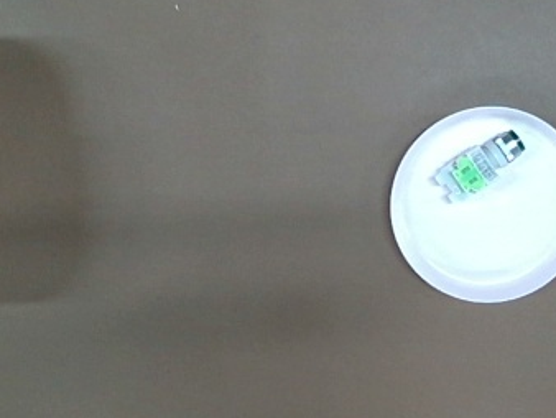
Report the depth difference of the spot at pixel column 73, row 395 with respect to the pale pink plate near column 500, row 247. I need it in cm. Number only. 9.9
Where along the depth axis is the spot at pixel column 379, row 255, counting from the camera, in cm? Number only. 61.1
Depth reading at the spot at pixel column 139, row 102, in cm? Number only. 63.3
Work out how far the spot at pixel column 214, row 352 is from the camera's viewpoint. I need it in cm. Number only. 65.2
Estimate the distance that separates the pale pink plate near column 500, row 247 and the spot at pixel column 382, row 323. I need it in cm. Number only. 13.7
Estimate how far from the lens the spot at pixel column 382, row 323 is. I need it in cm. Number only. 61.9
